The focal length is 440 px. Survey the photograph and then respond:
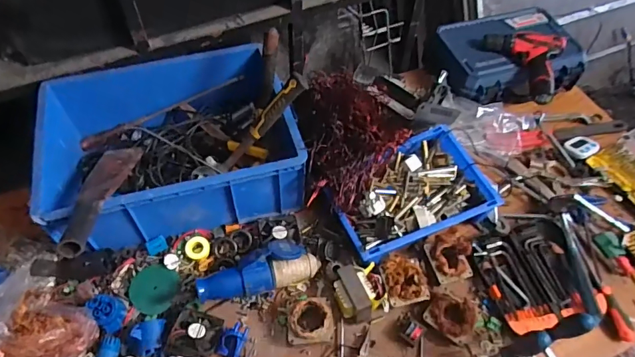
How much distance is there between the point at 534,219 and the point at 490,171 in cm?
14.4

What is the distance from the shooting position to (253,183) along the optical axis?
81.8 centimetres

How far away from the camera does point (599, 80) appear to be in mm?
2295

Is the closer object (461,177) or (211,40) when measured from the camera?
(461,177)

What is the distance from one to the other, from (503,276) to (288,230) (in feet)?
1.422

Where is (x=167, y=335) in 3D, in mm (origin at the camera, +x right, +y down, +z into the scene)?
(-258, 270, 731)

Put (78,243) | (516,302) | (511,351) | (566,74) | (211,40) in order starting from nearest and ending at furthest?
(78,243), (511,351), (516,302), (211,40), (566,74)

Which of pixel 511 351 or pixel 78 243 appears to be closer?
pixel 78 243

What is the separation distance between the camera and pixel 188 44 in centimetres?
101.6

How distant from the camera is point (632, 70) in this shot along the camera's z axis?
2349 millimetres

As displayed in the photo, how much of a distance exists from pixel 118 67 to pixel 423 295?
0.806 meters

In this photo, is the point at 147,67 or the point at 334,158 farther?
the point at 147,67

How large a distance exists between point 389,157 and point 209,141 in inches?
15.66

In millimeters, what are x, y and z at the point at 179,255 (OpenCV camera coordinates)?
(-272, 152, 842)

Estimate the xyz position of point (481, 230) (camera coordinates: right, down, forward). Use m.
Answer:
(0.346, 0.111, 0.930)

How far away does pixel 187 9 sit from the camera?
0.959m

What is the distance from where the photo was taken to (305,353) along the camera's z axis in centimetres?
77.5

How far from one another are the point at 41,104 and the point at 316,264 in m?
0.618

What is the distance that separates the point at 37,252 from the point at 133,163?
25.0 cm

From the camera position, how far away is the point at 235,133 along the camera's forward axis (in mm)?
1022

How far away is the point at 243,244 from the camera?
0.870 metres

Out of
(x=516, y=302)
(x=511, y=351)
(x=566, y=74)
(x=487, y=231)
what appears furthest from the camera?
(x=566, y=74)

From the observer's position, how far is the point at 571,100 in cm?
116.6
